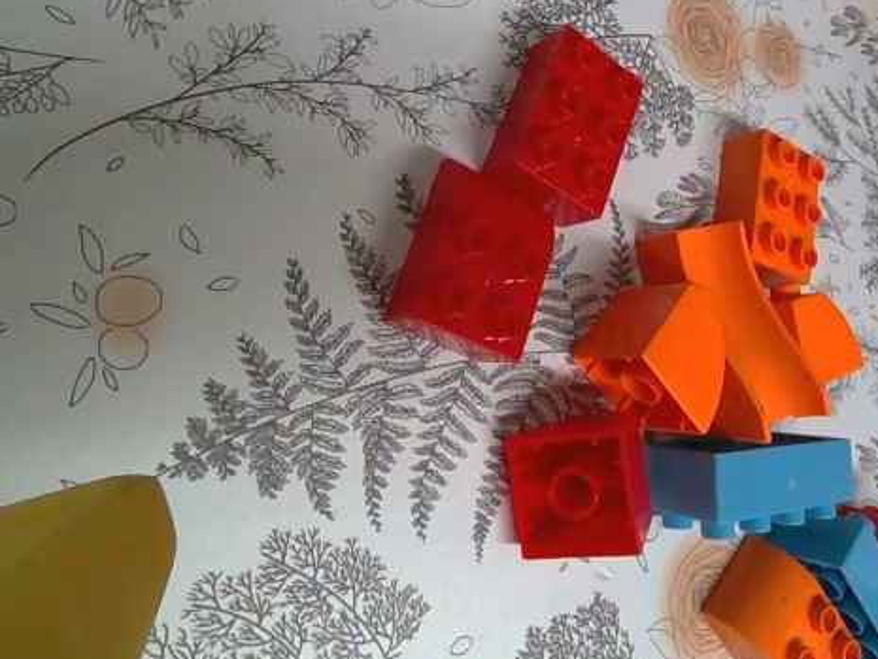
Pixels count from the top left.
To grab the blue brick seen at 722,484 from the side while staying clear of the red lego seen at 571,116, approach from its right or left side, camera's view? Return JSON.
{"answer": "right"}

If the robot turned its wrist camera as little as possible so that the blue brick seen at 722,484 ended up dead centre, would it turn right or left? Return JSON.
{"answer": "right"}

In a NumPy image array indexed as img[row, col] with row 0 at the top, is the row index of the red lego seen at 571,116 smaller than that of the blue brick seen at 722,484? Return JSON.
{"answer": "yes"}

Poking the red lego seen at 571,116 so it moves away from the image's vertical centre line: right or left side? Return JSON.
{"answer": "left"}

